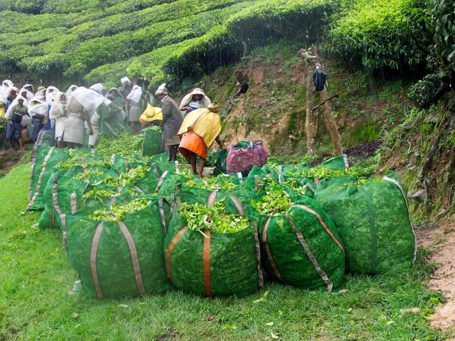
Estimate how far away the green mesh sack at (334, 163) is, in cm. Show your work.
Endpoints: (321, 165), (346, 156)
Physical size ≈ 31.3 cm
Apparent size = √((346 − 321)² + (165 − 156)²) = 27 px
Focal length ≈ 460 px
Depth = focal length × physical size ÷ apparent size = 460 × 31.3 ÷ 27 = 533.3 cm
